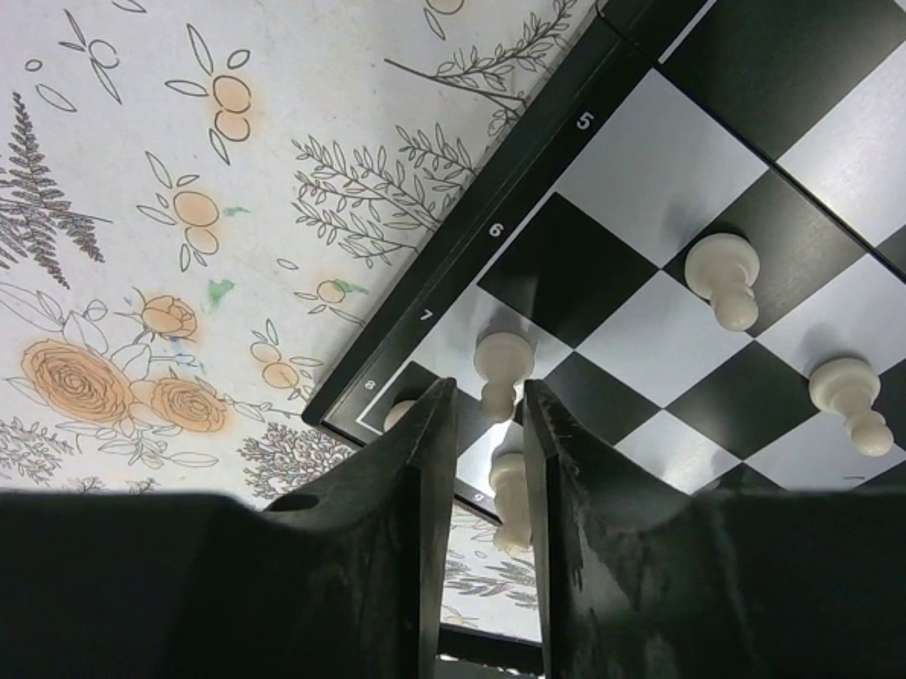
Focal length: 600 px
- Are both of these false from the camera's view: 'the white pawn at <722, 267> is right of the gripper' and 'the gripper is left of the white pawn at <722, 267>'?
- no
- If I stand where the camera is, which way do I move my hand to go from the cream-white pawn at <503, 358> to the white pawn at <722, 267>, right or left?
- right
